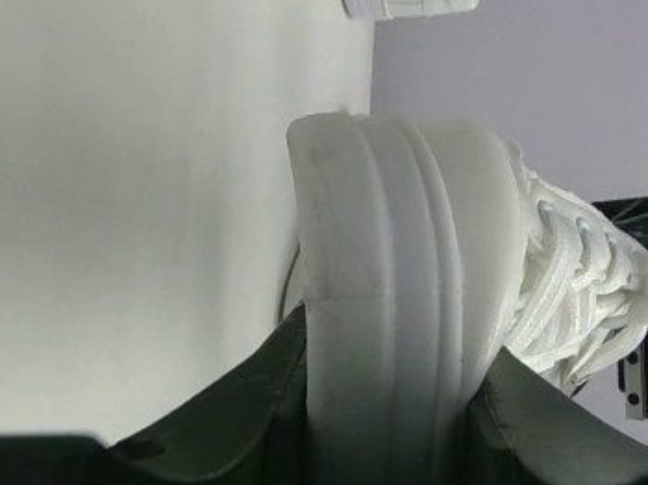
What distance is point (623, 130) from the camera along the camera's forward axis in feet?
2.481

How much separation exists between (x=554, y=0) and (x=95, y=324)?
0.646 meters

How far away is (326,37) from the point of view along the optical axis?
1.941 ft

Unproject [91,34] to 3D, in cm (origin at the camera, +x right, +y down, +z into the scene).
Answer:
(-9.1, -8.2, 29.0)

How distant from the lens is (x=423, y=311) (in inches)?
3.66

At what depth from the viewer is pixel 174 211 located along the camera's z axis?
0.367m

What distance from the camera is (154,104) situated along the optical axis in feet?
1.119

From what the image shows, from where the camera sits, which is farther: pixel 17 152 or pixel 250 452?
pixel 17 152

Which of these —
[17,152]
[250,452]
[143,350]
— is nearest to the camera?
[250,452]

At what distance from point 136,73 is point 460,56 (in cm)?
54.3

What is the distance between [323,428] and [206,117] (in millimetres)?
318

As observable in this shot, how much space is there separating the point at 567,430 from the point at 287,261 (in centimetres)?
46.3

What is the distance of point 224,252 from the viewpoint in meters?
0.429

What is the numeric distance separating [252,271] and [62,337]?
0.193 m

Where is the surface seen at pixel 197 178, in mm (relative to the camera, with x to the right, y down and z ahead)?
(-66, -34, 387)

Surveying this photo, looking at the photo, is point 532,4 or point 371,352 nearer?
point 371,352

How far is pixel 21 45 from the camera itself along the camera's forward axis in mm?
252

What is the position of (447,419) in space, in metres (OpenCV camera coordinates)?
(0.016, 0.023, 0.094)

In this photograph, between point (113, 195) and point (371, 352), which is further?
point (113, 195)

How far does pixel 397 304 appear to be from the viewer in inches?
3.67

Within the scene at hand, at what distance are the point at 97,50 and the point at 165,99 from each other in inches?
2.30

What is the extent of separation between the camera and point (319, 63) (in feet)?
1.901

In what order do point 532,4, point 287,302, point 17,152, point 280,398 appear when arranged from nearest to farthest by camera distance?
point 280,398 < point 17,152 < point 287,302 < point 532,4
